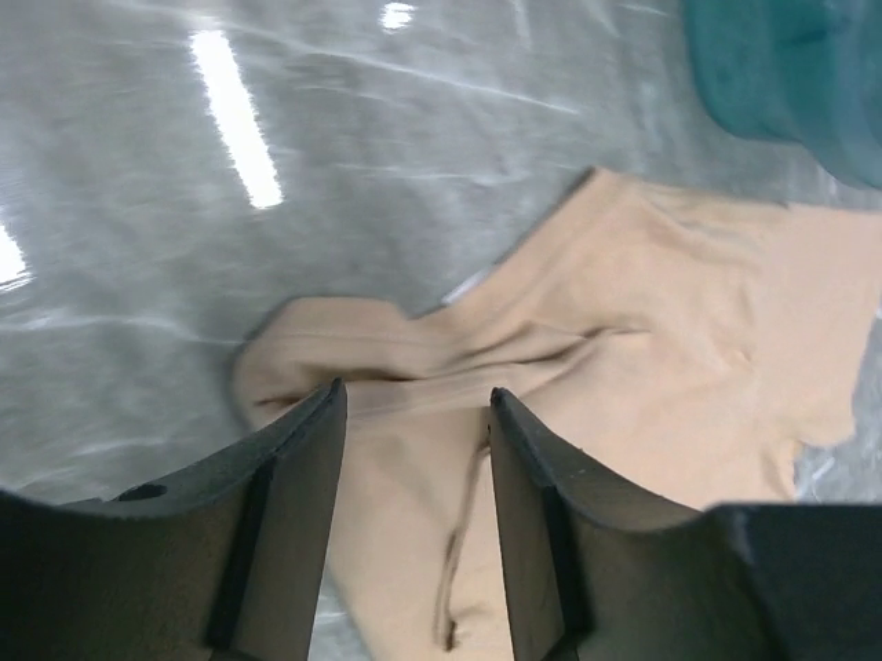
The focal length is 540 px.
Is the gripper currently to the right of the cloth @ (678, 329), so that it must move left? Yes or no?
No

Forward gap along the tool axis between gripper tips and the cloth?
Roughly 4.7 inches

